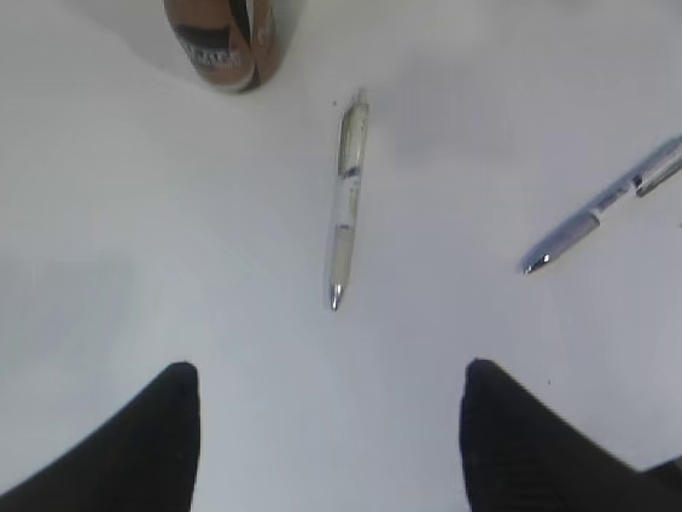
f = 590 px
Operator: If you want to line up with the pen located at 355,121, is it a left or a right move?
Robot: right
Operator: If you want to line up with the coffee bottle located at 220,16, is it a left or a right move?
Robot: left
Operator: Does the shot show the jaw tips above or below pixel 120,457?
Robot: above
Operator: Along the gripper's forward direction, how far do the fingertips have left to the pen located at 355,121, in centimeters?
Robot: 28.3
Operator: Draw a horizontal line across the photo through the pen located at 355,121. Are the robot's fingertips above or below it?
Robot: below
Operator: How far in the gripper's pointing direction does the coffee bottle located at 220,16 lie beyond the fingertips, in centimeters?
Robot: 22.4
